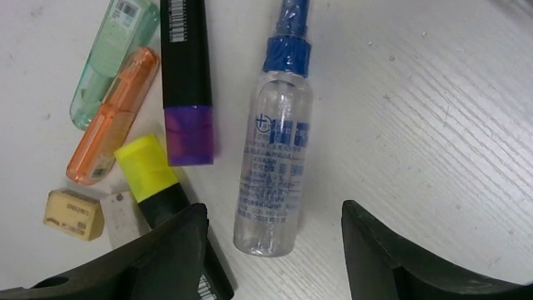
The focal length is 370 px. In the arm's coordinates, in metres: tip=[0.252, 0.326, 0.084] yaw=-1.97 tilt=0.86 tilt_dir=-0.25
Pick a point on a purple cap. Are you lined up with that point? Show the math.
Purple cap: at (189, 137)
Going straight down, the gripper lands at: (288, 198)
Offset right in the image: about -0.054 m
Offset up in the image: about 0.031 m
Image right, in the arm's axes = (cos(yaw), sin(yaw)) = (cos(-1.97), sin(-1.97)) = (-0.389, -0.921)
Image up, in the arm's axes = (-sin(yaw), cos(yaw)) = (0.921, -0.389)
Move = offset right * image right + offset up * image up = -0.054 * (-0.389, -0.921) + 0.031 * (0.921, -0.389) = (0.050, 0.038) m
New position = tip + move = (0.252, 0.326) + (0.050, 0.038) = (0.302, 0.364) m
Distance to move = sqrt(0.050^2 + 0.038^2) = 0.063 m
Lined up (within 0.02 m)? 0.063 >= 0.02, so no
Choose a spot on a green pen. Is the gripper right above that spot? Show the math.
Green pen: at (131, 19)
Going straight down, the gripper lands at: (288, 198)
Offset right in the image: about -0.086 m
Offset up in the image: about 0.096 m
Image right, in the arm's axes = (cos(yaw), sin(yaw)) = (cos(-1.97), sin(-1.97)) = (-0.389, -0.921)
Image up, in the arm's axes = (-sin(yaw), cos(yaw)) = (0.921, -0.389)
Move = offset right * image right + offset up * image up = -0.086 * (-0.389, -0.921) + 0.096 * (0.921, -0.389) = (0.122, 0.042) m
New position = tip + move = (0.252, 0.326) + (0.122, 0.042) = (0.374, 0.368) m
Distance to move = sqrt(0.122^2 + 0.042^2) = 0.129 m
Lined up (within 0.02 m)? 0.129 >= 0.02, so no
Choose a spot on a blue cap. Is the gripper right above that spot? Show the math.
Blue cap: at (288, 47)
Going straight down, the gripper lands at: (288, 198)
Offset right in the image: about 0.002 m
Offset up in the image: about 0.072 m
Image right, in the arm's axes = (cos(yaw), sin(yaw)) = (cos(-1.97), sin(-1.97)) = (-0.389, -0.921)
Image up, in the arm's axes = (-sin(yaw), cos(yaw)) = (0.921, -0.389)
Move = offset right * image right + offset up * image up = 0.002 * (-0.389, -0.921) + 0.072 * (0.921, -0.389) = (0.066, -0.030) m
New position = tip + move = (0.252, 0.326) + (0.066, -0.030) = (0.318, 0.296) m
Distance to move = sqrt(0.066^2 + (-0.030)^2) = 0.072 m
Lined up (within 0.02 m)? 0.072 >= 0.02, so no
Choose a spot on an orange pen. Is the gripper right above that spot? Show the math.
Orange pen: at (91, 162)
Going straight down, the gripper lands at: (288, 198)
Offset right in the image: about -0.110 m
Offset up in the image: about 0.019 m
Image right, in the arm's axes = (cos(yaw), sin(yaw)) = (cos(-1.97), sin(-1.97)) = (-0.389, -0.921)
Image up, in the arm's axes = (-sin(yaw), cos(yaw)) = (0.921, -0.389)
Move = offset right * image right + offset up * image up = -0.110 * (-0.389, -0.921) + 0.019 * (0.921, -0.389) = (0.060, 0.094) m
New position = tip + move = (0.252, 0.326) + (0.060, 0.094) = (0.312, 0.420) m
Distance to move = sqrt(0.060^2 + 0.094^2) = 0.112 m
Lined up (within 0.02 m)? 0.112 >= 0.02, so no
